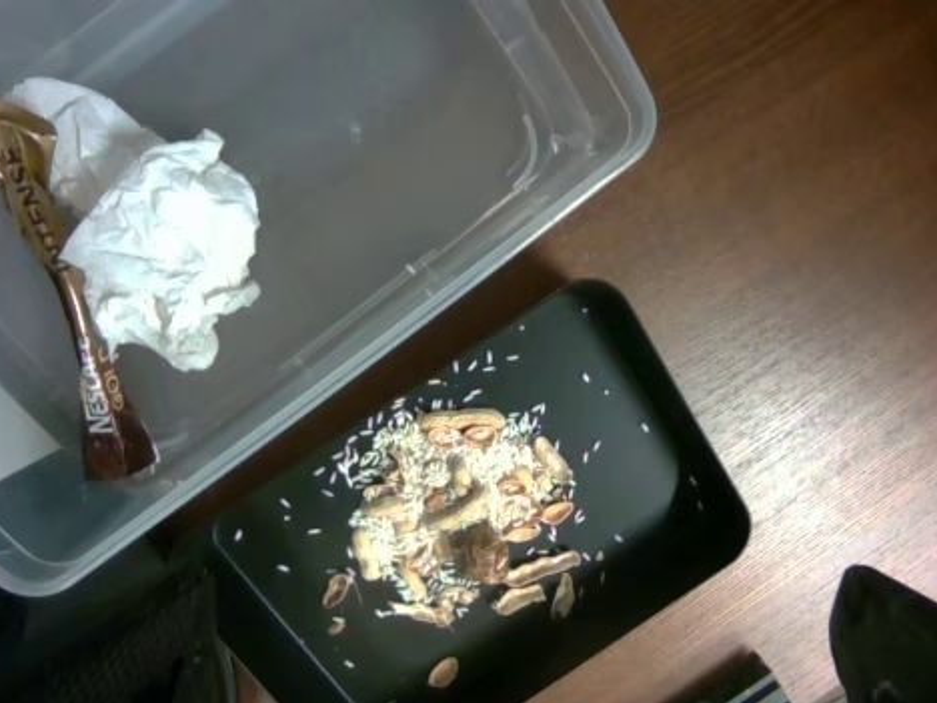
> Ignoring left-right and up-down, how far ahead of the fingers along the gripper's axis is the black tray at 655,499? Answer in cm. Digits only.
25.4
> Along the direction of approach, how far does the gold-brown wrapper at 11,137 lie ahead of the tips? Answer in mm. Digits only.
209
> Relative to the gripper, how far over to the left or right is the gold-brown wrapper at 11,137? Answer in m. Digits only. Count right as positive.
-0.214
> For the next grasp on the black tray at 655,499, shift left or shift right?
right
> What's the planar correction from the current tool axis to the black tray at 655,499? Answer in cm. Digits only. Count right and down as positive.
[8.2, 17.2]
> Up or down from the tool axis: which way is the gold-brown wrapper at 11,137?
up
